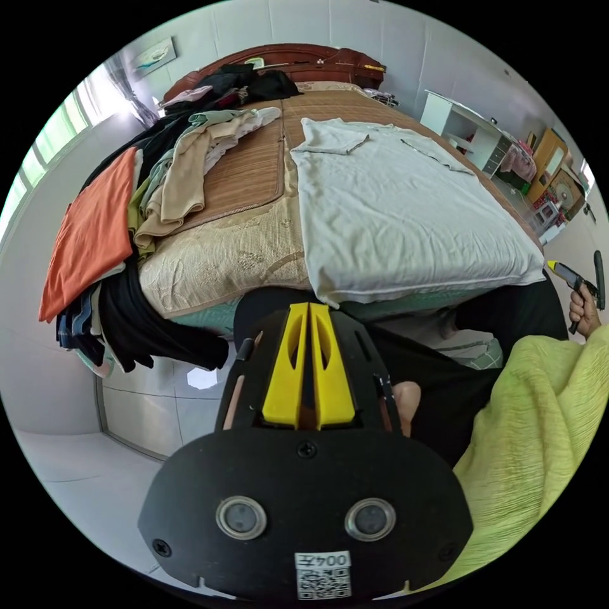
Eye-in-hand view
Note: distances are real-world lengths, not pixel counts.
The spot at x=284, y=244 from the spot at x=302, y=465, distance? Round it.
21 cm
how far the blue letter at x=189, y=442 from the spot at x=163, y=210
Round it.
I don't see any blue letter in this image.
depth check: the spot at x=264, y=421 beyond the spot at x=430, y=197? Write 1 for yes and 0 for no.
0
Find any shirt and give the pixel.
x=392, y=208
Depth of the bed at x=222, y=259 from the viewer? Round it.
21 cm
